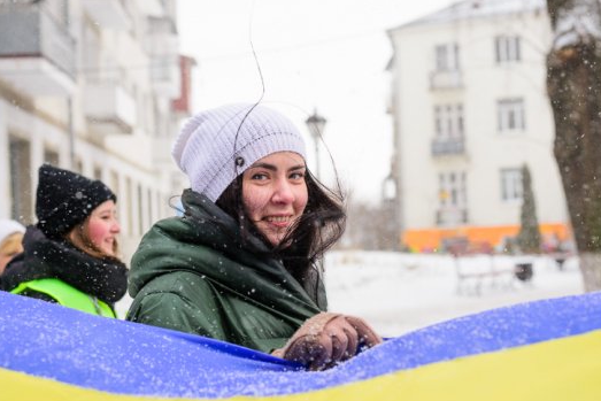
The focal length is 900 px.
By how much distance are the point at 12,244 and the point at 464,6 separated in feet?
15.2

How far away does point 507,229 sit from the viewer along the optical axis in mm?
36216

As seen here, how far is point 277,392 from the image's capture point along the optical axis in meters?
1.25

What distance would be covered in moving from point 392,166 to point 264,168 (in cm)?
149

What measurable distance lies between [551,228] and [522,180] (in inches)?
83.9

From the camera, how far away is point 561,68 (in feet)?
19.9

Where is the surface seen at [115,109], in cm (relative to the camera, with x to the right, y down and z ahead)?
(-378, -185, 1847)

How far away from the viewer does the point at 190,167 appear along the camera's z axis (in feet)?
7.17

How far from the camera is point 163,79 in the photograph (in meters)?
29.4

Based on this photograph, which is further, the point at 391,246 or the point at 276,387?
the point at 391,246

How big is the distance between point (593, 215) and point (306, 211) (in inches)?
173

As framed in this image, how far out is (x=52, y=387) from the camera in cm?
131

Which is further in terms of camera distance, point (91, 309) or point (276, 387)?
point (91, 309)

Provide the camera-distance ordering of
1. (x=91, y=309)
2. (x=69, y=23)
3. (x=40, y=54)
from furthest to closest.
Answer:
(x=69, y=23) > (x=40, y=54) > (x=91, y=309)

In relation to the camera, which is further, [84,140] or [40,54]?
[84,140]

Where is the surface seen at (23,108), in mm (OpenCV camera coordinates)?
(-4530, -1503, 14790)

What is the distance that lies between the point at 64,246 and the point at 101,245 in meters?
0.19

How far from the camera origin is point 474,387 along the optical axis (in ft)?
3.75

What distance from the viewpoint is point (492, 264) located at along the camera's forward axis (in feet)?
57.2

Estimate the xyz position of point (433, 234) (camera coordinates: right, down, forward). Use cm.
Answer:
(548, 142, 3723)

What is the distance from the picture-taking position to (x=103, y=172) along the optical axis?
2038 centimetres

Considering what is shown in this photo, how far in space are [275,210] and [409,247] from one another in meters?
34.7

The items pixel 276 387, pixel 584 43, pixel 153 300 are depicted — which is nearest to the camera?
pixel 276 387
